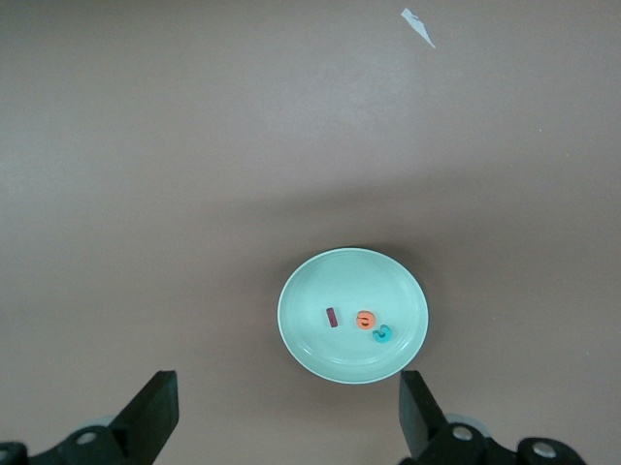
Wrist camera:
(1) point (214, 355) further from lens than point (527, 286)
Reply YES or NO.
Solution: YES
(2) The green plate seen at (320, 281) — depth?
Solution: Looks like 508 mm.
(3) From point (235, 242), how far is the green plate seen at (320, 281)?
Solution: approx 127 mm
(4) Point (40, 163) to point (390, 270), how far?
Solution: Roughly 497 mm in a straight line.
